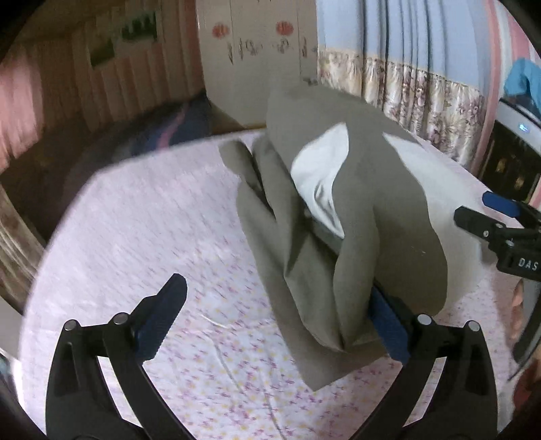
Need to know the nearer one: the big olive garment at (304, 257) or the point at (172, 57).
=> the big olive garment at (304, 257)
How far back from the lens is the point at (161, 134)?
=> approx. 1.24 m
Measure the straight-line distance from the point at (171, 84) to the big olive garment at (304, 257).
=> approx. 3.23 m
Give the 3D distance separating the point at (397, 162) and the point at (297, 63).
=> approx. 2.67 m
Does the point at (297, 63) sit beyond the 4 m mark from the camera? Return a boolean.
=> false
Between the point at (236, 125) and the point at (397, 162), which is at greater depth?
=> the point at (236, 125)
How far off is the point at (171, 84) from whoever took this picture?
=> approx. 2.31 m
